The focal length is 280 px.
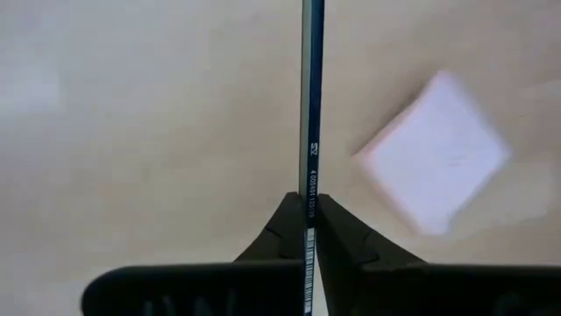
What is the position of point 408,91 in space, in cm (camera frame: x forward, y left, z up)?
(17.8, -8.0, 4.3)

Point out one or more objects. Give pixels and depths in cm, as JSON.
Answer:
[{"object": "slim pen", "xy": [308, 104], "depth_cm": 9.5}]

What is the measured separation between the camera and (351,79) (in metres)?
0.172

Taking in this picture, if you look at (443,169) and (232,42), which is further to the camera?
(443,169)

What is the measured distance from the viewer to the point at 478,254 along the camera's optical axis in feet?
0.694

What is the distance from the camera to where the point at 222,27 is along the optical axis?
0.156 metres

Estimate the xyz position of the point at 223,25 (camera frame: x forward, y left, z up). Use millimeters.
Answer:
(156, 33, 74)

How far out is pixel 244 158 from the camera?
171 millimetres

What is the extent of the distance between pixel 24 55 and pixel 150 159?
8.0 cm

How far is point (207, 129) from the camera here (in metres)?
0.165

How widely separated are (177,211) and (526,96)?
9.53 inches

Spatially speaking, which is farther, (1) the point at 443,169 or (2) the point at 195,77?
(1) the point at 443,169

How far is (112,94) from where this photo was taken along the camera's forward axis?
0.154 m

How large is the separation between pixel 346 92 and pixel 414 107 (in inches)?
1.66

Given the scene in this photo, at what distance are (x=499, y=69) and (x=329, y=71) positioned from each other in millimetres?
116

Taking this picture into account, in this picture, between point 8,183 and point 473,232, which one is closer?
point 8,183

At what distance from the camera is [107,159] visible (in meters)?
0.160

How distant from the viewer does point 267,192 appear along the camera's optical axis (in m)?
0.178
